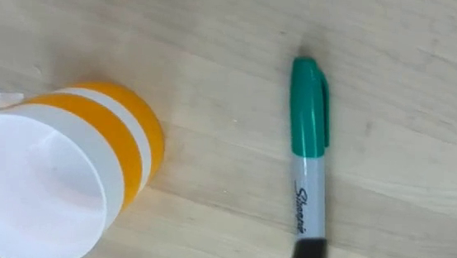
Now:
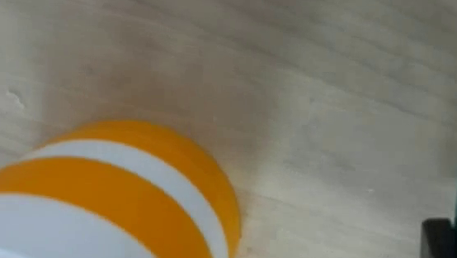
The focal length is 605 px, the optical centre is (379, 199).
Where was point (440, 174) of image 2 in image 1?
[273, 110]
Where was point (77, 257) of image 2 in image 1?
[63, 126]
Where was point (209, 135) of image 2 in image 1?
[143, 89]
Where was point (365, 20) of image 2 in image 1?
[221, 24]
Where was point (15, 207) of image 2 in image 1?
[37, 107]
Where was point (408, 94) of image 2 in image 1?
[250, 64]
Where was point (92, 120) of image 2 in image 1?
[79, 82]
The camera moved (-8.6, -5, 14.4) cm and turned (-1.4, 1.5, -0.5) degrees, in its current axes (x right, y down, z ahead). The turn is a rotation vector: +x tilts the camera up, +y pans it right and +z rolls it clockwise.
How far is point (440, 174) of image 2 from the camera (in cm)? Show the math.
In image 1: (273, 110)
Lens distortion: small
Without the rotation = (273, 110) rotated by (1.4, -1.5, 0.5) degrees = (257, 93)
Parallax in x = 257 − 440 = -183 px
Pixels from centre = 257 − 379 = -122 px
Depth = (focal length × move right − pixels from centre × move ahead) / parallax = (605 × (-8.6) − (-122) × 14.4) / (-183) = (-5203 − (-1756.8)) / (-183) = -3446.2 / (-183) = 18.8 cm
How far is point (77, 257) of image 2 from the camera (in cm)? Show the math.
In image 1: (63, 126)
Lens distortion: small
Without the rotation = (63, 126) rotated by (1.4, -1.5, 0.5) degrees = (42, 107)
Parallax in y = 107 − 257 = -150 px
Pixels from centre = 107 − 199 = -92 px
Depth = (focal length × move down − pixels from centre × move ahead) / parallax = (605 × (-5) − (-92) × 14.4) / (-150) = (-3025 − (-1324.8)) / (-150) = -1700.2 / (-150) = 11.3 cm
